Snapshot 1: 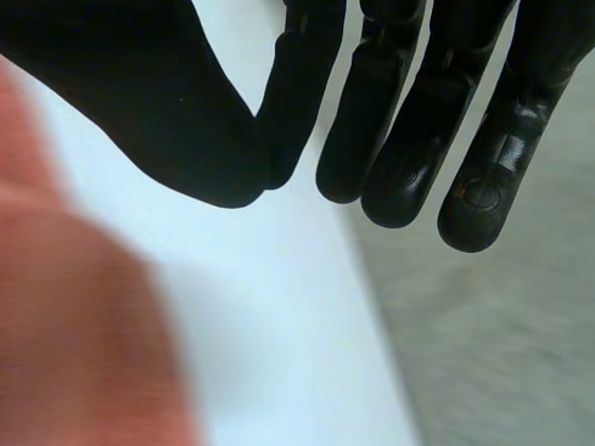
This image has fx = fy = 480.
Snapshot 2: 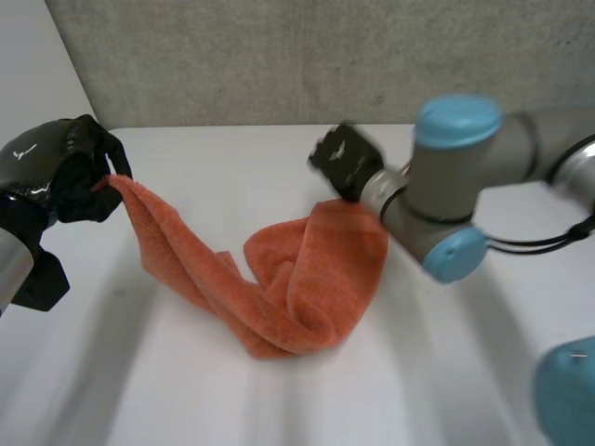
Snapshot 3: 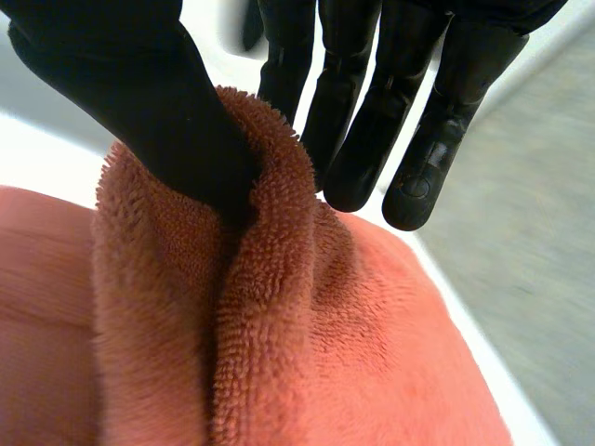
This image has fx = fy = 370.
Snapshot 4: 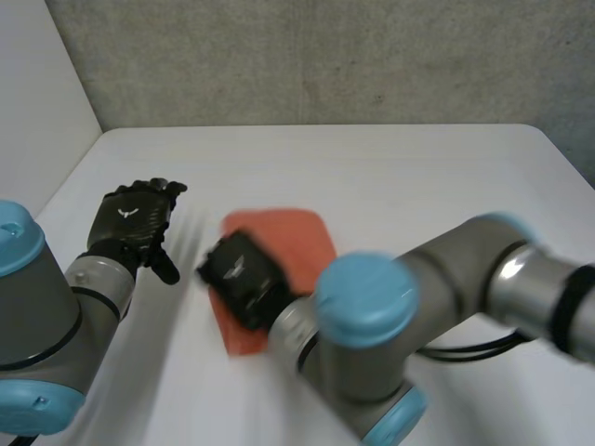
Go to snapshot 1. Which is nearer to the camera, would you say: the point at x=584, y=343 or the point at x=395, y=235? the point at x=584, y=343
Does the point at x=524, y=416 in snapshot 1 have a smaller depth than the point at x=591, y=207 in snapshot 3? yes
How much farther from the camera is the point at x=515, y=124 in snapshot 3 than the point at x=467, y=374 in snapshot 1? 22.7 cm
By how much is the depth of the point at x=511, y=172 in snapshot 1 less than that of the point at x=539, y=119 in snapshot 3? 59.2 cm
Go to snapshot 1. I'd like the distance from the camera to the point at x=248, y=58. 64.9 cm
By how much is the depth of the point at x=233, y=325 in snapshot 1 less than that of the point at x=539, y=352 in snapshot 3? 21.9 cm
